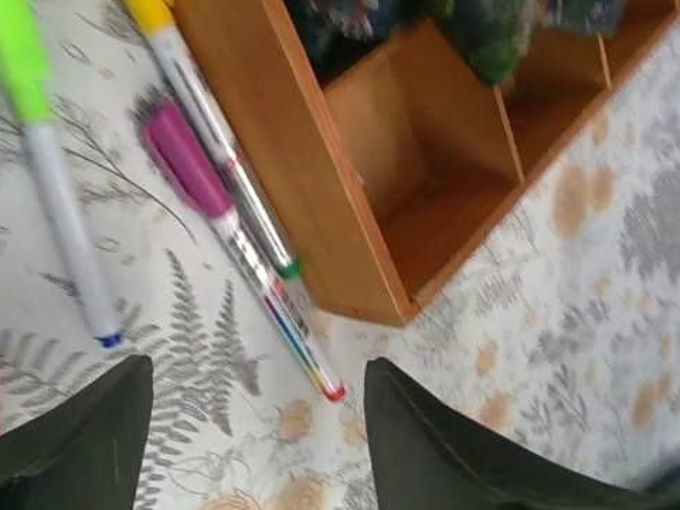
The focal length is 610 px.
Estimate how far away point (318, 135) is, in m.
0.185
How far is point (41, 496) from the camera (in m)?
0.076
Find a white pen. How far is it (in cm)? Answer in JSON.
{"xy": [12, 43], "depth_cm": 16.1}
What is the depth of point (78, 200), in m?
0.183
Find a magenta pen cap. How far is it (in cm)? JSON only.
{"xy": [170, 139], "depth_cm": 19.7}
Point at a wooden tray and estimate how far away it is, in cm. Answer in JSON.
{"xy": [400, 153], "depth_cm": 27.2}
